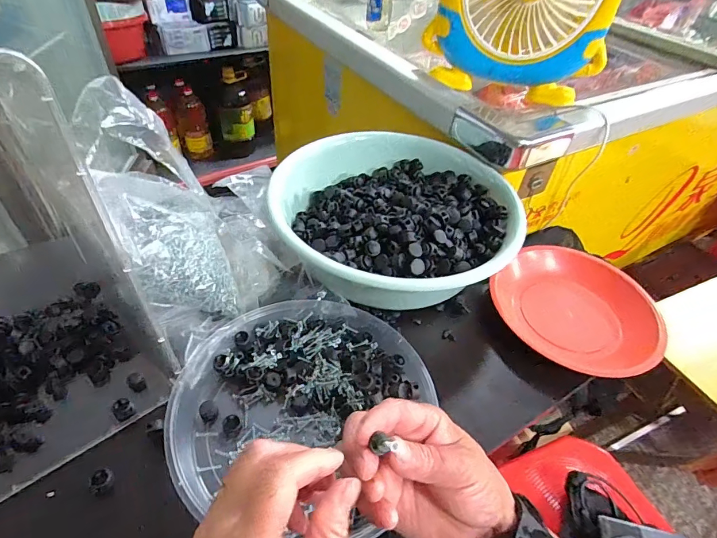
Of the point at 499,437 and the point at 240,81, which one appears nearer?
the point at 499,437

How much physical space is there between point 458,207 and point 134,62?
1.561 meters

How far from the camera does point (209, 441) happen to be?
0.368m

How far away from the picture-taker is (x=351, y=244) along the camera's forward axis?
46.0 centimetres

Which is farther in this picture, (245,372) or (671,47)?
(671,47)

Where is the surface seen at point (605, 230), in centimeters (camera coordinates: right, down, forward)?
(73.2, -11.2, 125.0)

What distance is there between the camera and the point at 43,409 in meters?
0.373

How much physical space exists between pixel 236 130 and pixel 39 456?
174.1 cm

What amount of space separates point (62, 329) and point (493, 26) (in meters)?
0.688

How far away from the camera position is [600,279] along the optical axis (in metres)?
0.546

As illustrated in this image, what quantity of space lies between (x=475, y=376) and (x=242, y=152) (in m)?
1.782

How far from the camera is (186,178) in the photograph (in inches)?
17.90

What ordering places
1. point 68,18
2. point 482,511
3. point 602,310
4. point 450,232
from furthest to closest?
1. point 68,18
2. point 602,310
3. point 450,232
4. point 482,511

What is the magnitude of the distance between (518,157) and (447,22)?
0.251 meters

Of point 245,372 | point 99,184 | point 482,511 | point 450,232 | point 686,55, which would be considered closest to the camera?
point 482,511

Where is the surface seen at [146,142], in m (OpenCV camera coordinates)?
(-0.210, -0.125, 0.406)

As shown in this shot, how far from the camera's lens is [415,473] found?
23.5 cm

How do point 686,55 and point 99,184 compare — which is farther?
point 686,55

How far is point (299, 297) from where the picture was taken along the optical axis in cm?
46.7

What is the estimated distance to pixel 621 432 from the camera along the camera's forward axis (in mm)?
1271

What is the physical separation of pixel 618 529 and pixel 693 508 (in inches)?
32.85

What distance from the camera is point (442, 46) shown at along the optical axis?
0.669 metres

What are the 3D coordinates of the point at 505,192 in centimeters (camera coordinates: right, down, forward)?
(18.4, -9.6, 52.6)
